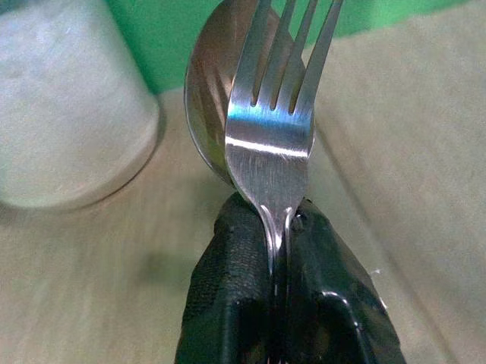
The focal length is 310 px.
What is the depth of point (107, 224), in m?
0.177
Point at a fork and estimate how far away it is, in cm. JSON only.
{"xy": [269, 129], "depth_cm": 9.7}
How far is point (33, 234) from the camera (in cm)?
18.0
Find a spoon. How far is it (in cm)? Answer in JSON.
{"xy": [213, 62], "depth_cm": 10.1}
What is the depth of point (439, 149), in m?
0.163
